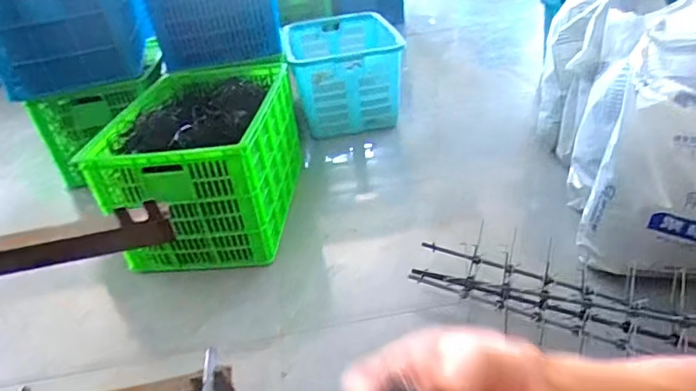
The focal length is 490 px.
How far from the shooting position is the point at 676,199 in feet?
3.369

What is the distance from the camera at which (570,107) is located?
5.824 feet

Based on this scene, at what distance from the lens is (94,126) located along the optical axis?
193.2cm

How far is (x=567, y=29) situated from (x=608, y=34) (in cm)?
39.3

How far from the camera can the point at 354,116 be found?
2429 millimetres

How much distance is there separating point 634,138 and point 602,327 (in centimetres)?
39.8

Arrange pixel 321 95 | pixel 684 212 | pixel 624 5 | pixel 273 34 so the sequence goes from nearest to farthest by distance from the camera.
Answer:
pixel 684 212 → pixel 624 5 → pixel 273 34 → pixel 321 95

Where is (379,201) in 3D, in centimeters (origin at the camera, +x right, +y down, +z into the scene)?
(12.8, 2.5, 201.0)

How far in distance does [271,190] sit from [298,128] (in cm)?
77.9

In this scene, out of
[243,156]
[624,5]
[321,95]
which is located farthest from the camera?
[321,95]

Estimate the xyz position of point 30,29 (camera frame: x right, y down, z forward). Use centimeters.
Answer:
(-108.8, -57.0, 169.0)

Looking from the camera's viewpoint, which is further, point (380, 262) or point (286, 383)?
point (380, 262)

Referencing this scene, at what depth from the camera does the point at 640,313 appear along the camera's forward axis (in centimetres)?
99.9

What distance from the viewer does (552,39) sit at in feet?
6.107

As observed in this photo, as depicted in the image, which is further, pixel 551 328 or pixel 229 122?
pixel 229 122

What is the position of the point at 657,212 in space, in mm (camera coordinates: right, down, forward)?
(655, 36, 1044)

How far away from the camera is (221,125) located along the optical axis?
1.407 meters

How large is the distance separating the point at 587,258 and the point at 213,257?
100.5 cm

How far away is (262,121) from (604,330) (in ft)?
3.417

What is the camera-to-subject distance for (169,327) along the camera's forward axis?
141.4 cm

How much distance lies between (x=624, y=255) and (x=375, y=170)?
146.8 cm

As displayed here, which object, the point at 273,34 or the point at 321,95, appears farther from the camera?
the point at 321,95

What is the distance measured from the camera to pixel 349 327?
120.6 centimetres
